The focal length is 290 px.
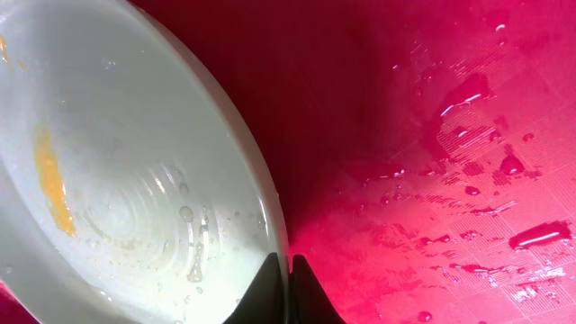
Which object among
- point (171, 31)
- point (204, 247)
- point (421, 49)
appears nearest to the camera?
point (421, 49)

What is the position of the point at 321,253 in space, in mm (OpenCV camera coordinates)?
(13, 33, 105)

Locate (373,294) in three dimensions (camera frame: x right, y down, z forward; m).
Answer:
(0.031, 0.047, 0.103)

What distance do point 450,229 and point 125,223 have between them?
130mm

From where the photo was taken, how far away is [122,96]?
0.351ft

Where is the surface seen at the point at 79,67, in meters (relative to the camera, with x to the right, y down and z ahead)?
(-0.078, -0.035, 0.109)

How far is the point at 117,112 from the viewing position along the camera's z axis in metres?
0.110

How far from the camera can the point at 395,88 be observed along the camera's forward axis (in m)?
0.076

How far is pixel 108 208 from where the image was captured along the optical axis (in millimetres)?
133

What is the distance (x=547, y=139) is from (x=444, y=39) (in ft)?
0.112

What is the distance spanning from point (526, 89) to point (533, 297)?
0.060 meters

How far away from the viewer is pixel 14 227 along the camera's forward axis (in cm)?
16.6

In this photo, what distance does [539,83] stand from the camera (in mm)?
65

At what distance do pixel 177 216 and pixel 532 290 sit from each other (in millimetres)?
120

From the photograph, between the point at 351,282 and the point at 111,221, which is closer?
the point at 351,282

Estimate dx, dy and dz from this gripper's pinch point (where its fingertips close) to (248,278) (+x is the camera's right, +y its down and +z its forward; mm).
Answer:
(-14, 11, 18)

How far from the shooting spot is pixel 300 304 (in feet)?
0.204

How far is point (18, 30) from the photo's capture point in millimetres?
114

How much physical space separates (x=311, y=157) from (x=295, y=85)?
23 mm

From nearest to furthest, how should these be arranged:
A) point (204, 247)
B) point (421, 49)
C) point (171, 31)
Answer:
point (421, 49) < point (171, 31) < point (204, 247)

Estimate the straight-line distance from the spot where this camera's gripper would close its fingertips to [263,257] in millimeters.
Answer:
14

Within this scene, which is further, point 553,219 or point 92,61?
point 92,61

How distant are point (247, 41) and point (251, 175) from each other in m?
0.041

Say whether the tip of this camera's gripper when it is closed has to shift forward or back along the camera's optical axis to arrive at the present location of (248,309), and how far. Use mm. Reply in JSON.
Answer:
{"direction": "back", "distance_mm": 35}

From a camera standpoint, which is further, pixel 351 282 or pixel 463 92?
pixel 351 282

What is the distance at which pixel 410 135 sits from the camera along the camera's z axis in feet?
0.259

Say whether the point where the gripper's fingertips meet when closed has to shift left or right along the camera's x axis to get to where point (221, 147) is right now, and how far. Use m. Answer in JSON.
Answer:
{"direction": "left", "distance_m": 0.021}
